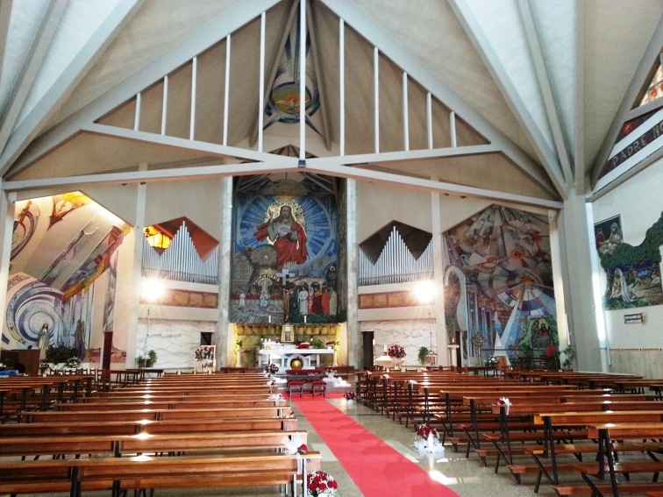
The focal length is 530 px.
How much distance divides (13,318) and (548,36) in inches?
606

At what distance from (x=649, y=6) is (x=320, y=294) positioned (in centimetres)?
1597

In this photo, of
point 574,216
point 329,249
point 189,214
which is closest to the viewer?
point 574,216

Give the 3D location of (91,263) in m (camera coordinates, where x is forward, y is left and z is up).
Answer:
(16.39, 7.38, -0.46)

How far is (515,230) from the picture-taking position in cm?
1528

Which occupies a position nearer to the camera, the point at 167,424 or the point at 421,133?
the point at 167,424

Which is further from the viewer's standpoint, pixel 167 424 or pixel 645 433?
pixel 167 424

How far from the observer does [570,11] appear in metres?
8.84

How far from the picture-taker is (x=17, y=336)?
604 inches

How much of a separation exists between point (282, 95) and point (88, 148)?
6.79 metres

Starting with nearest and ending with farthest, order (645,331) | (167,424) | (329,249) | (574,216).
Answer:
(167,424), (645,331), (574,216), (329,249)

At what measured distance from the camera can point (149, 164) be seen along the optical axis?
1488cm

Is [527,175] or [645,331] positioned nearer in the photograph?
[645,331]

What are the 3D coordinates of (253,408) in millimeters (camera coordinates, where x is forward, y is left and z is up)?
(4516, 658, -1360)

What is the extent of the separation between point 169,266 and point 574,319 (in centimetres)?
1227

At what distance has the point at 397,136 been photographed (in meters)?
14.5

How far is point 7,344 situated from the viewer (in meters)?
15.1

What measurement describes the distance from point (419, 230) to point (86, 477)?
16.9 metres

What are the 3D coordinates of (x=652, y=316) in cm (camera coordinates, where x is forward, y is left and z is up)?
(896, -541, -115)

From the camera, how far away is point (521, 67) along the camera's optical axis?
404 inches

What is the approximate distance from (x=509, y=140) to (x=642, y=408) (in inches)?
319

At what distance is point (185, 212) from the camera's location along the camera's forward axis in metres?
18.1

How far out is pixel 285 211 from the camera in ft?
76.3
